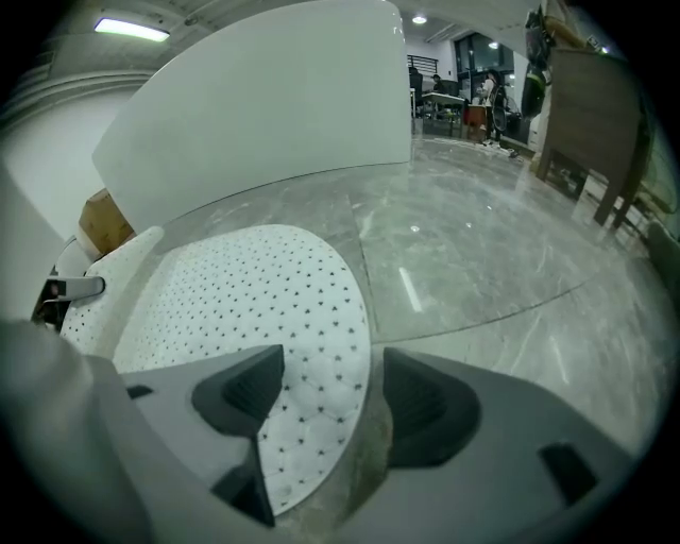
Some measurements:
- far object pixel x=326, y=228 vs pixel x=363, y=184: pixel x=363, y=184
- far object pixel x=283, y=413 vs pixel x=274, y=155: pixel x=274, y=155
- pixel x=444, y=305 depth: 12.0 cm
- pixel x=454, y=319 depth estimate: 11.0 cm
- 3D distance between pixel x=326, y=228 and pixel x=363, y=184: 19.2 cm
- pixel x=386, y=316 z-depth: 12.4 cm
